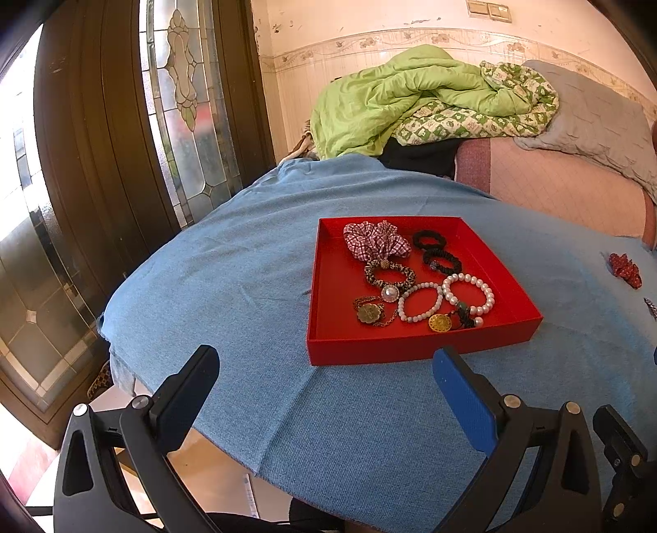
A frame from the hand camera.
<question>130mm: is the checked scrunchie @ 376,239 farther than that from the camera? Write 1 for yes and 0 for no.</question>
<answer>1</answer>
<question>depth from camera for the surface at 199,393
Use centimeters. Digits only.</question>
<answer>8.3</answer>
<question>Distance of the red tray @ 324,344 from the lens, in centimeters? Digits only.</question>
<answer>19.6</answer>
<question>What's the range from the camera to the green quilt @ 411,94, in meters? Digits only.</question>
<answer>0.602</answer>
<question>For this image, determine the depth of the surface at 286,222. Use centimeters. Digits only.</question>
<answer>44.9</answer>
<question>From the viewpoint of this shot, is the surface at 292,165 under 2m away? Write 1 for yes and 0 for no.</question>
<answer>1</answer>
